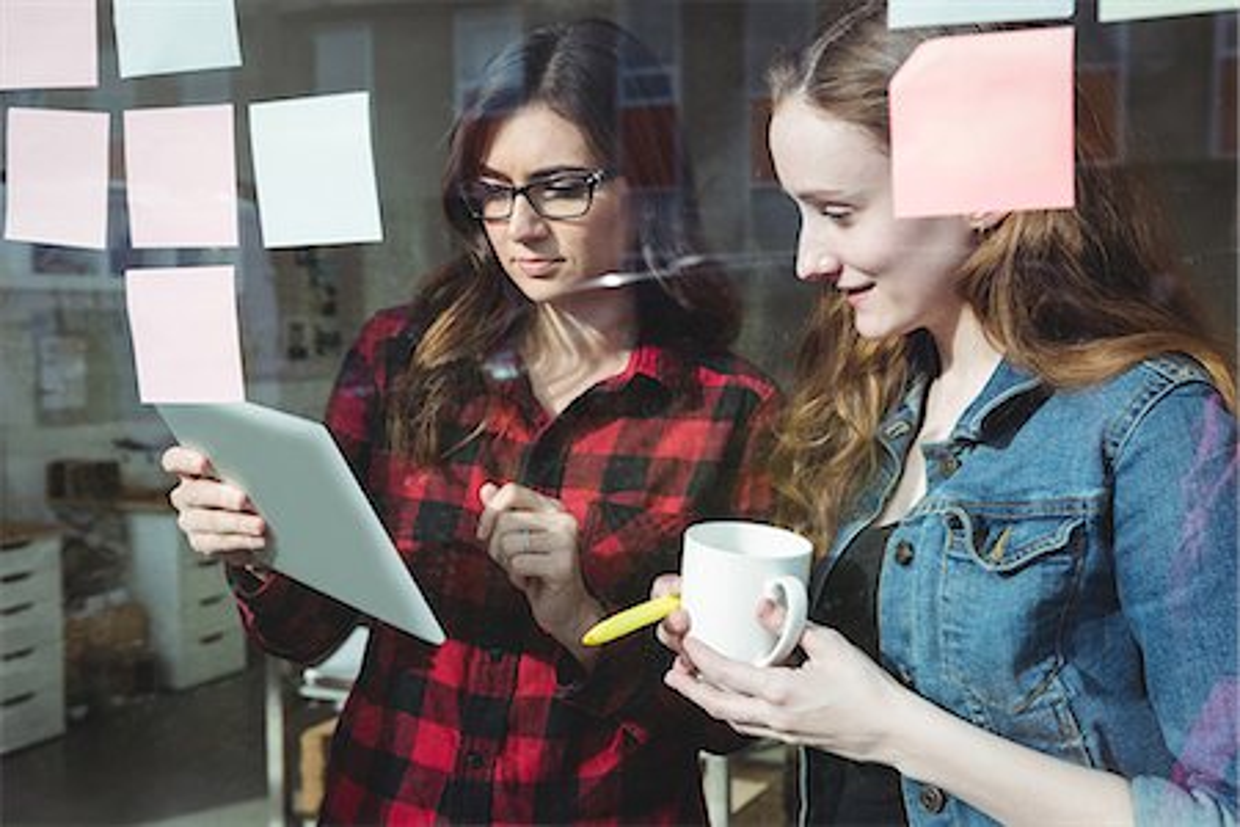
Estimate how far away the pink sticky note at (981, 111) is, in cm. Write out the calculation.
Edges: (981, 34), (981, 216)
True size ≈ 11.4 cm
Size in pixels = 216 − 34 = 182 px
Focal length ≈ 1310 px
Depth = focal length × true size ÷ size in pixels = 1310 × 11.4 ÷ 182 = 82.1 cm
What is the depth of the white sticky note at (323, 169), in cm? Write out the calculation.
Edges: (308, 96), (322, 246)
True size ≈ 11.8 cm
Size in pixels = √((322 − 308)² + (246 − 96)²) = 151 px
Depth = focal length × true size ÷ size in pixels = 1310 × 11.8 ÷ 151 = 102.4 cm
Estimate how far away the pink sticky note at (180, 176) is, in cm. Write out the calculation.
Edges: (180, 107), (180, 248)
True size ≈ 11.5 cm
Size in pixels = 248 − 107 = 141 px
Depth = focal length × true size ÷ size in pixels = 1310 × 11.5 ÷ 141 = 106.8 cm
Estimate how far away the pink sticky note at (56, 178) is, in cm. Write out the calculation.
Edges: (56, 109), (56, 246)
True size ≈ 11.5 cm
Size in pixels = 246 − 109 = 137 px
Depth = focal length × true size ÷ size in pixels = 1310 × 11.5 ÷ 137 = 110.0 cm
